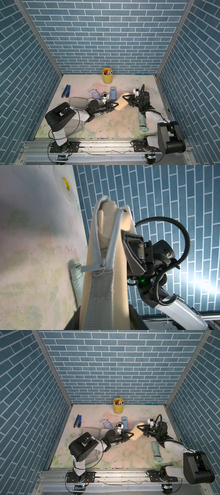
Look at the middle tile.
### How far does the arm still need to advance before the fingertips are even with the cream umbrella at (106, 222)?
56 mm.

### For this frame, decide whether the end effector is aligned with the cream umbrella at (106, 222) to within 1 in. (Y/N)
N.

